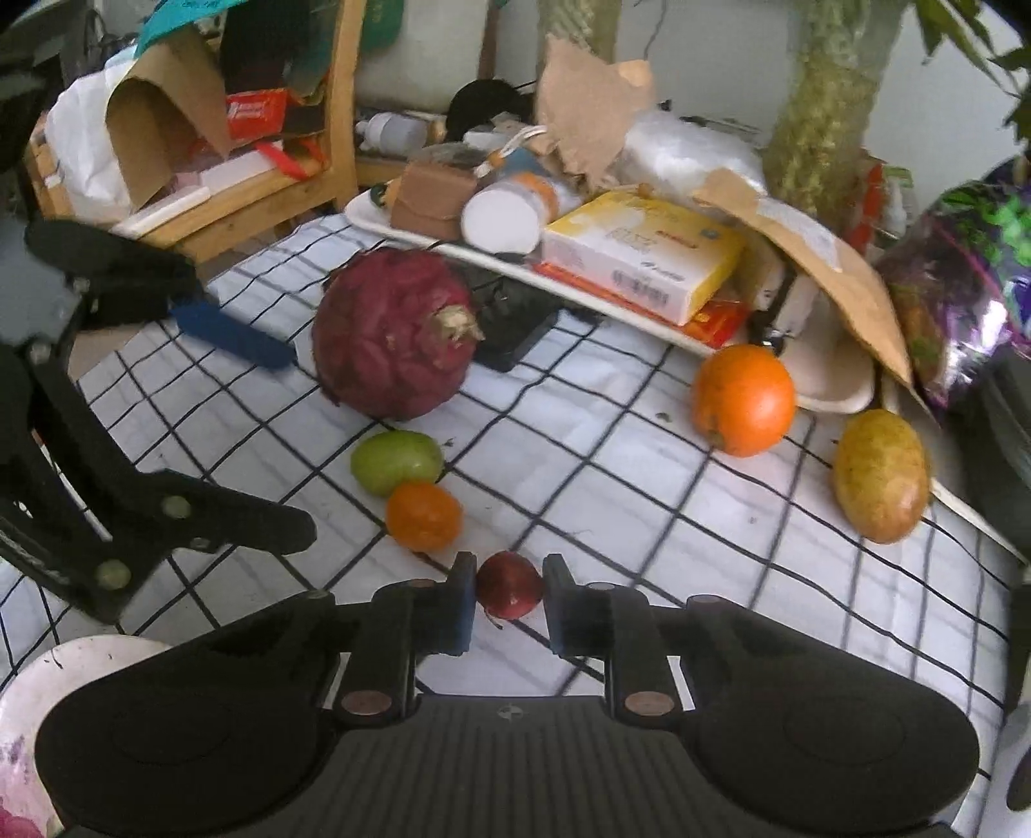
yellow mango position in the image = (883, 477)
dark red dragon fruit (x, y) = (393, 335)
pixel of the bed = bed not visible
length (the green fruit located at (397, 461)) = 38 millimeters
